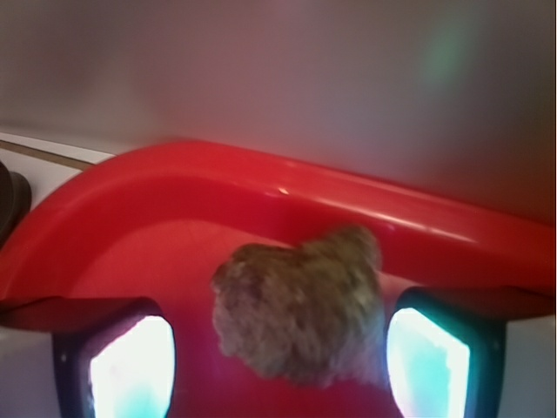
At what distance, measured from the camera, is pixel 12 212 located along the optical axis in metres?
0.097

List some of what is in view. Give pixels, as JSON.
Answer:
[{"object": "rock", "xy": [300, 305]}, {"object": "red tray", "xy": [174, 252]}]
